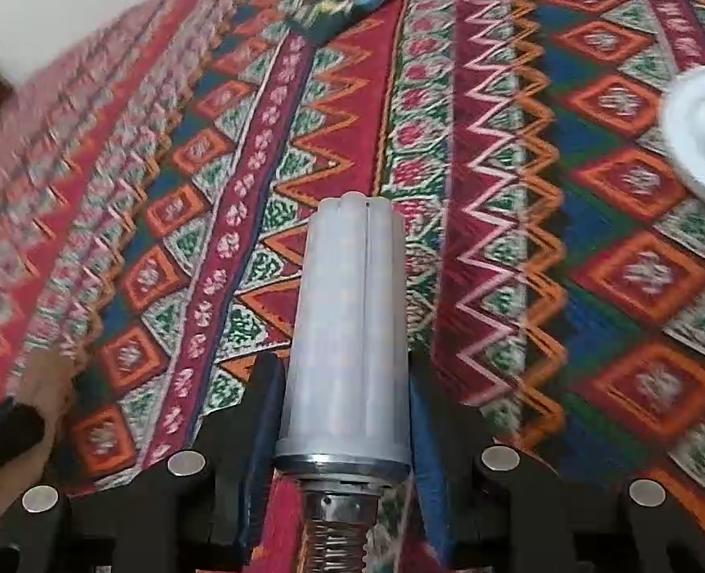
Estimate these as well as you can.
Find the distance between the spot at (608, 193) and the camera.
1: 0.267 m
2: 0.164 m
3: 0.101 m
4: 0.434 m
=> 2
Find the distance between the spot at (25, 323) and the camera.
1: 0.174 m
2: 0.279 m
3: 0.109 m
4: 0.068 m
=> 2
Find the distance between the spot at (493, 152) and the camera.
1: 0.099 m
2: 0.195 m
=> 2
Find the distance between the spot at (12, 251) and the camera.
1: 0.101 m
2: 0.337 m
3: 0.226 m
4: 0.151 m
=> 2
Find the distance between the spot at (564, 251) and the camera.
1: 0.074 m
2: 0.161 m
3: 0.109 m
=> 2
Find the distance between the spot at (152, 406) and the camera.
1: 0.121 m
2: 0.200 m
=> 2
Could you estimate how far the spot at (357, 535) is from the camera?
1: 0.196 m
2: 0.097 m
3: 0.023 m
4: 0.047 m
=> 2
